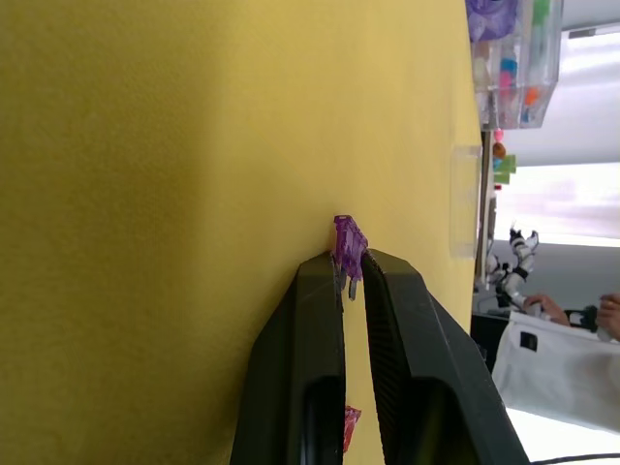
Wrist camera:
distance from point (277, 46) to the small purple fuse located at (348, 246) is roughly 0.05 meters
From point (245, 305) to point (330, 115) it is 0.06 meters.
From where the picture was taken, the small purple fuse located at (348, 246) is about 0.10 meters away.
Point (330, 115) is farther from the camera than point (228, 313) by 0.03 meters.
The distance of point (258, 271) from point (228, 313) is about 0.01 meters.
